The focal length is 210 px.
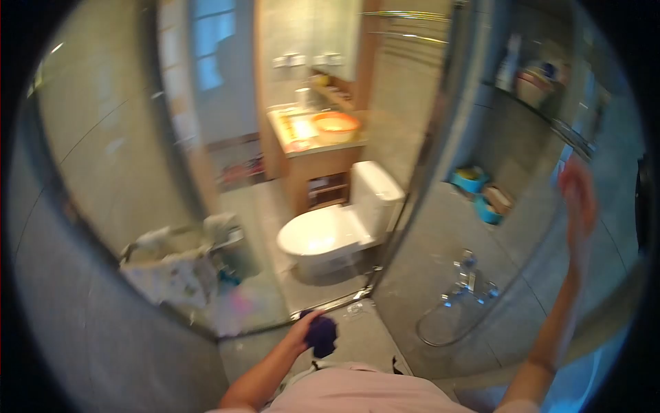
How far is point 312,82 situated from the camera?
1.55 m

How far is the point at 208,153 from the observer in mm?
1477

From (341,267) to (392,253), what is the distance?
22.33 inches

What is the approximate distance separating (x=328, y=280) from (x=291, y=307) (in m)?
0.34

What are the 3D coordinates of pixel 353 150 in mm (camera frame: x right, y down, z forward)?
(167, -398, 1487)

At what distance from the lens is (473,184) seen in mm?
593

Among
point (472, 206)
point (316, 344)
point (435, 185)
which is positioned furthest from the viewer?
point (435, 185)

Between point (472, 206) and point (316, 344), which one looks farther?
point (472, 206)

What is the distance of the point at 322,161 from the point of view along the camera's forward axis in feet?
5.21

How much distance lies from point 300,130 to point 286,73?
60.2 cm

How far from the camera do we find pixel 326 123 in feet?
4.73

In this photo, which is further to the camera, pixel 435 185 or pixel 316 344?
pixel 435 185

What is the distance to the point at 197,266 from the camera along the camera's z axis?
47.2 centimetres

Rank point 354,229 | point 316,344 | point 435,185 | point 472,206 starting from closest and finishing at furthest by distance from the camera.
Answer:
point 316,344
point 472,206
point 435,185
point 354,229

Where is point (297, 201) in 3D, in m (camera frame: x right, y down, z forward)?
(-0.301, -0.039, 1.894)

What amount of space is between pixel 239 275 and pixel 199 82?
147.2cm

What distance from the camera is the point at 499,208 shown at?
0.50 m

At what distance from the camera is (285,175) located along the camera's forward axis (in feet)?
6.75

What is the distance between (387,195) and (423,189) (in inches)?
14.19

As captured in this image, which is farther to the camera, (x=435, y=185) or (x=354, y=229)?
(x=354, y=229)

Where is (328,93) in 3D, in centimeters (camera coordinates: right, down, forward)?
(-1.5, -87.6, 147.8)

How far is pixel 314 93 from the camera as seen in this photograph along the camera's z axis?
161.0cm

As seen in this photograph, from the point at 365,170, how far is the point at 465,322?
987mm
